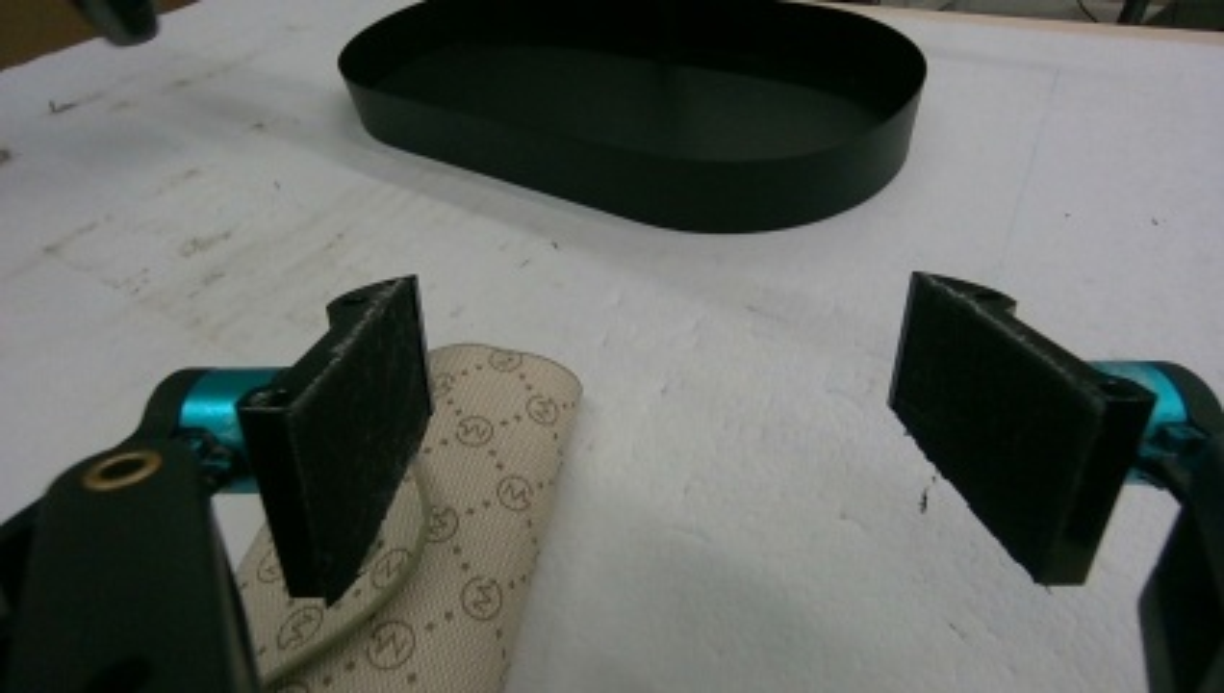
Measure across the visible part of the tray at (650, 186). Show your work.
True size ≈ 24.9 cm
Opposite edges: (359, 116), (913, 116)
Size in the image = 913 - 359 = 554 px
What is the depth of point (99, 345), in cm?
22.3
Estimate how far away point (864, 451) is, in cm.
16.0
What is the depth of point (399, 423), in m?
0.10
